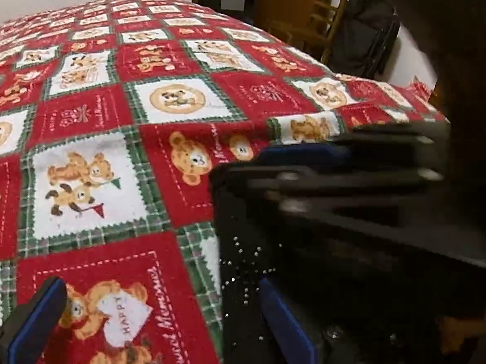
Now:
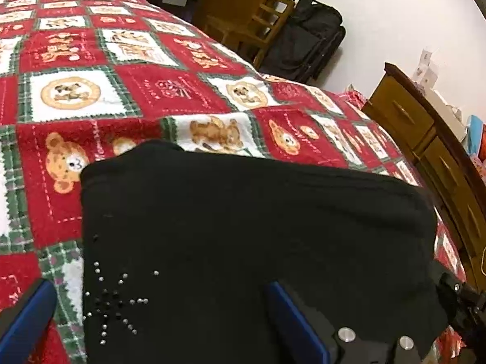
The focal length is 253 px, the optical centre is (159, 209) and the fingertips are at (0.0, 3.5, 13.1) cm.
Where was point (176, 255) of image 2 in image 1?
[301, 230]
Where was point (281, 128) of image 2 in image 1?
[362, 124]
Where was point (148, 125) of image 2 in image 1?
[259, 125]
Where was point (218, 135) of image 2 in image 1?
[313, 132]
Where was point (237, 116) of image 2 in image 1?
[326, 114]
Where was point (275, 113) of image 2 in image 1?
[355, 110]
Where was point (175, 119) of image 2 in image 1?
[278, 119]
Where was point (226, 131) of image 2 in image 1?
[318, 129]
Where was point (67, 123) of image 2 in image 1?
[185, 124]
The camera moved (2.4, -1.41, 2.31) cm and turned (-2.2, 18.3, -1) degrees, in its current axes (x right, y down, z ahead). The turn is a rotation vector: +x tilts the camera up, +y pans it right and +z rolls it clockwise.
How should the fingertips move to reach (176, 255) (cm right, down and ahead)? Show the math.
In image 1: (301, 230)
Lens distortion: large, but it mostly cancels out here
Without the rotation = (301, 230) rotated by (2.2, -18.3, 1) degrees = (208, 220)
Parallax in y = 220 - 255 = -35 px
Pixels from centre = 220 - 209 = 11 px
Depth = (focal length * move down - pixels from centre * move ahead) / parallax = (253 * (-1.41) - 11 * 2.31) / (-35) = (-356.73 - 25.41) / (-35) = -382.14 / (-35) = 10.9 cm
Right of the camera = (x - centre x) * depth / focal length = (176 - 159) * 10.9 / 253 = 0.7 cm
Down from the camera = (y - centre y) * depth / focal length = (255 - 209) * 10.9 / 253 = 2.0 cm
Offset = (right, down, depth) - fingertips = (0.7, 2.0, 10.9) - (0.0, 3.5, 13.1) = (0.7, -1.5, -2.2) cm
If I closed now, would that point be between the fingertips? no
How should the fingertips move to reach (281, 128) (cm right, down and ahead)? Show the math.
In image 1: (362, 124)
Lens distortion: too large to triangulate
Depth by eye ≈ 21.9 cm
Right of the camera ≈ 12.0 cm
Down from the camera ≈ -8.0 cm
Offset = (right, down, depth) - fingertips = (12.0, -8.0, 21.9) - (0.0, 3.5, 13.1) = (12.0, -11.5, 8.8) cm
If I closed now, would that point be between the fingertips? no
